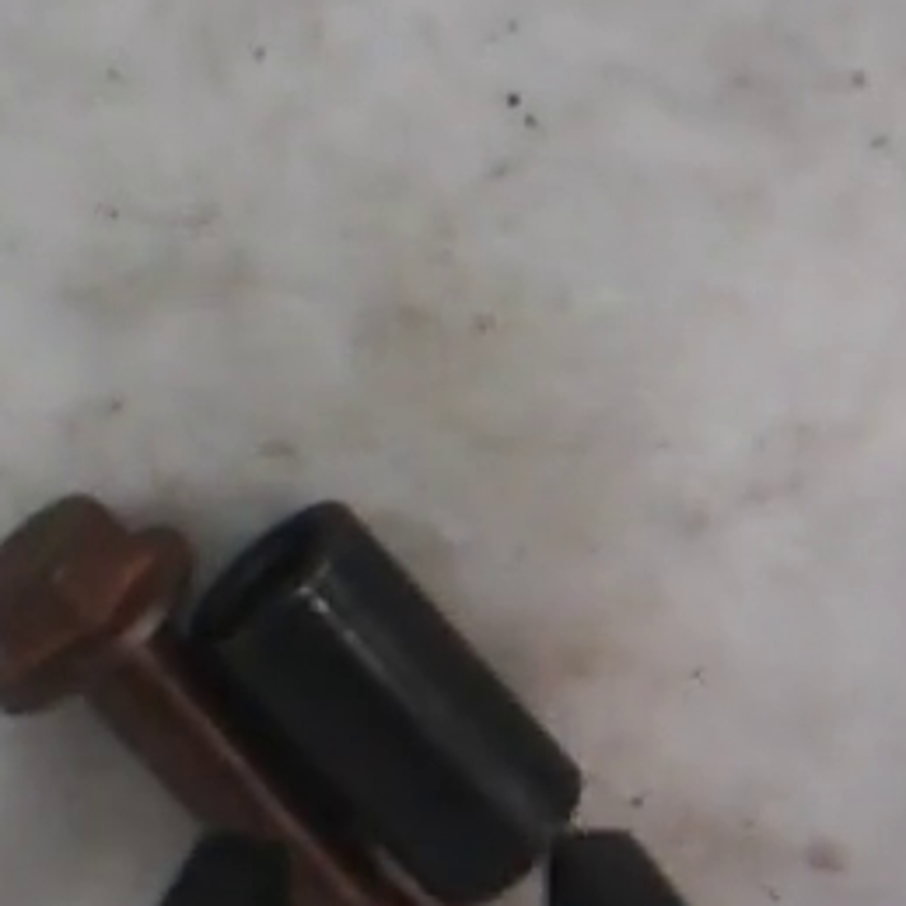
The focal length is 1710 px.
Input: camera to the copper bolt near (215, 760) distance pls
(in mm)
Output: I'd estimate 142 millimeters.
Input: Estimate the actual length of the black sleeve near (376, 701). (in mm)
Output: It's 36 millimeters long.
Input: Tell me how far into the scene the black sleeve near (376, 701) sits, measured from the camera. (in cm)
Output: Depth: 13.9 centimeters.
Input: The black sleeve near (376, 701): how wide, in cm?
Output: Best guess: 1.8 centimeters.
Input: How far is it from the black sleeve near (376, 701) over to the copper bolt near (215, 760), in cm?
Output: Looks like 1.5 centimeters.
